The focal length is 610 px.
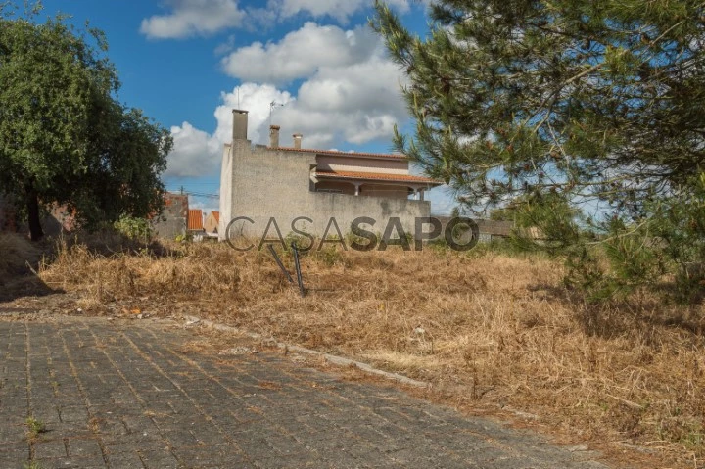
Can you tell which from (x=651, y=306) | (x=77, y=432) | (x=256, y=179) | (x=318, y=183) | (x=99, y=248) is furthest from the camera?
(x=318, y=183)

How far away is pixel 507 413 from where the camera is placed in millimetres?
4086

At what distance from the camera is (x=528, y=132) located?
5480 millimetres

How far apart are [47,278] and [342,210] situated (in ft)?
42.5

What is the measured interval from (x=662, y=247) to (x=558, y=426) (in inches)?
59.3

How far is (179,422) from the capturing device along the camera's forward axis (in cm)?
356

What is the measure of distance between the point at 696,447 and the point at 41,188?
43.9 feet

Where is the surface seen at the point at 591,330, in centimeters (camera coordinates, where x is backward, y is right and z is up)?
(-614, 242, -97)

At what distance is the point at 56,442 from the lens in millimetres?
3145

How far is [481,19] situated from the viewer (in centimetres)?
632

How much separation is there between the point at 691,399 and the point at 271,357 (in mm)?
3496

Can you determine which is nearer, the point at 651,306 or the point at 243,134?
the point at 651,306

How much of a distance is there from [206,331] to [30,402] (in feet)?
11.1

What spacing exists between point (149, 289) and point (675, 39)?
8206 mm

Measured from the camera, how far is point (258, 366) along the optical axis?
534cm

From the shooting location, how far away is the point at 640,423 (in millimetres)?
3729

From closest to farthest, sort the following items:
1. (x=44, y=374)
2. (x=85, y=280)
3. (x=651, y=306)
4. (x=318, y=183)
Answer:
(x=44, y=374)
(x=651, y=306)
(x=85, y=280)
(x=318, y=183)

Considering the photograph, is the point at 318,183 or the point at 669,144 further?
the point at 318,183

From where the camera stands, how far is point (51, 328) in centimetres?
709

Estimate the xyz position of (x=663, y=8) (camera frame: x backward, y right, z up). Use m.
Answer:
(-3.94, 2.02, 1.47)

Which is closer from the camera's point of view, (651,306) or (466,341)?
(466,341)

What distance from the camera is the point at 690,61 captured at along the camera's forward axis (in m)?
5.27

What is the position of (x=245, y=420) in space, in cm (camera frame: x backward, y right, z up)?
(-366, -65, -112)
